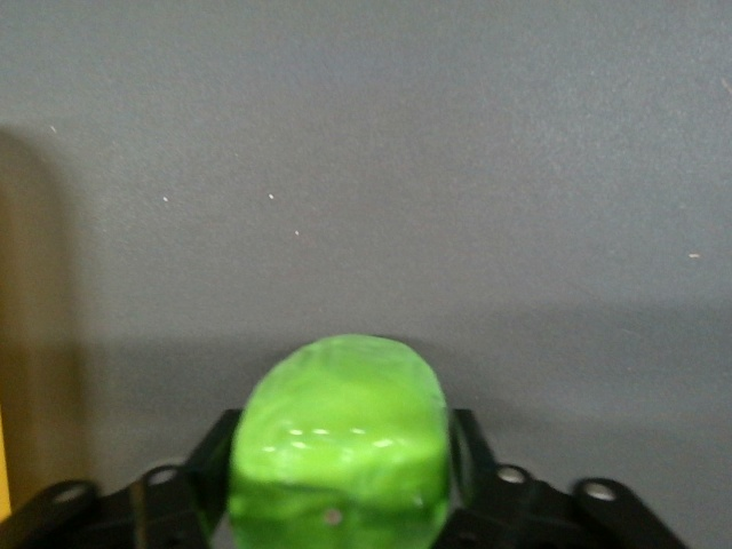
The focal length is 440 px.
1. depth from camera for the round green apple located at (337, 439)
113 millimeters
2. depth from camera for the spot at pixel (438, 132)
170 millimeters
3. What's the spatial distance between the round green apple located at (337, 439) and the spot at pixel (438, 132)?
118 millimeters
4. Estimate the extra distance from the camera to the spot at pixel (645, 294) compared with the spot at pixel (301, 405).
51 millimeters
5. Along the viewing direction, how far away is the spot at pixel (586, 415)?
174 millimeters
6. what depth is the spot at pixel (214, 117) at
172 millimeters
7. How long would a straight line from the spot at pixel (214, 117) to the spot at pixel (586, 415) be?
188 millimeters
